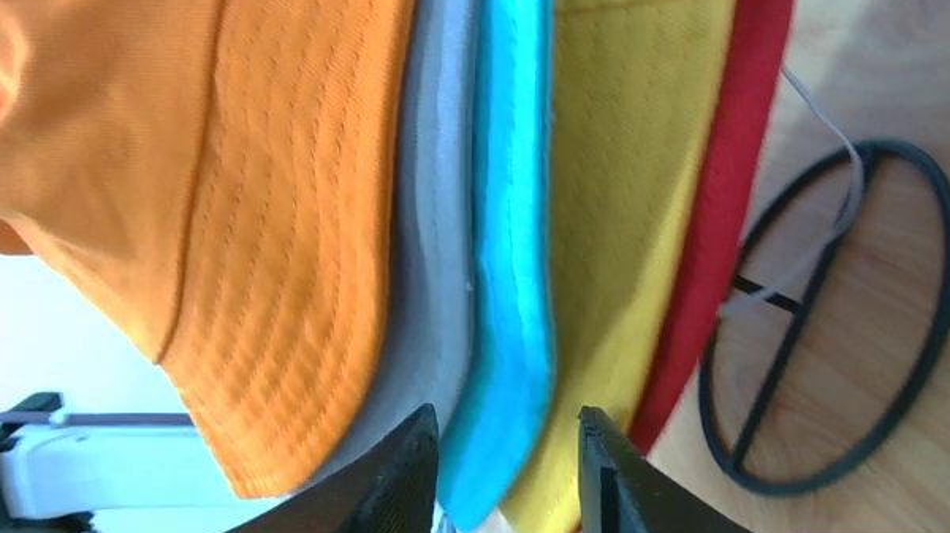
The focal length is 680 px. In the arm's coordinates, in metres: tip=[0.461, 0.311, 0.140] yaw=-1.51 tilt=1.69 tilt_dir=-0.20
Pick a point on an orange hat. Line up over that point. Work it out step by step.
Orange hat: at (141, 106)
Spot straight below the gripper: (511, 421)
Gap right in the image ≈ 0.018 m, after correcting for the viewing angle (in raw pixels, the point is left of the landing spot)
Gap up in the image ≈ 0.041 m
Image right, in the arm's axes = (cos(yaw), sin(yaw)) = (cos(-1.51), sin(-1.51)) = (0.061, -0.998)
Image up, in the arm's axes = (-sin(yaw), cos(yaw)) = (0.998, 0.061)
Move = gap right × image right + gap up × image up = 0.018 × (0.061, -0.998) + 0.041 × (0.998, 0.061) = (0.042, -0.015) m
Goal = tip + move = (0.461, 0.311) + (0.042, -0.015) = (0.503, 0.296) m
Length of the move = √(0.042² + (-0.015)²) = 0.045 m
Already lined up (within 0.02 m)? 0.045 ≥ 0.02, so no
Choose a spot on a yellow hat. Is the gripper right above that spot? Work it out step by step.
Yellow hat: at (645, 8)
Spot straight below the gripper: (511, 421)
Gap right in the image ≈ 0.083 m
Gap up in the image ≈ 0.026 m
Image right, in the arm's axes = (cos(yaw), sin(yaw)) = (cos(-1.51), sin(-1.51)) = (0.061, -0.998)
Image up, in the arm's axes = (-sin(yaw), cos(yaw)) = (0.998, 0.061)
Move = gap right × image right + gap up × image up = 0.083 × (0.061, -0.998) + 0.026 × (0.998, 0.061) = (0.031, -0.081) m
Goal = tip + move = (0.461, 0.311) + (0.031, -0.081) = (0.492, 0.230) m
Length of the move = √(0.031² + (-0.081)²) = 0.087 m
Lined up (within 0.02 m)? 0.087 ≥ 0.02, so no
